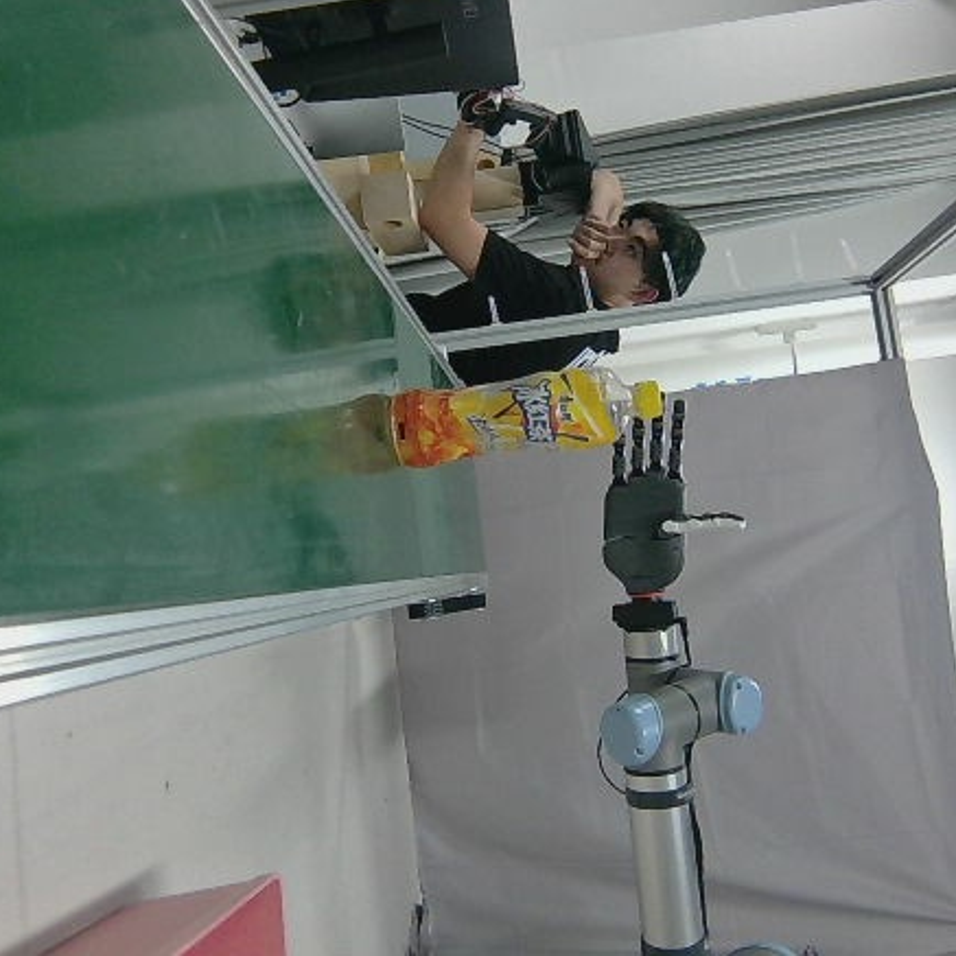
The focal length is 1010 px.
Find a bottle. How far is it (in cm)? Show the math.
Location: (506, 414)
Opposite edges: (522, 379), (529, 444)
Size in pixels = √((529 − 522)² + (444 − 379)²) = 65 px
Real size ≈ 5.8 cm
Distance = focal length × real size ÷ size in pixels = 1010 × 5.8 ÷ 65 = 90.1 cm
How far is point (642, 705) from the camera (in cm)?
119.4
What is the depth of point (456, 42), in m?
1.285
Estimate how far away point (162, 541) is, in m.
0.324
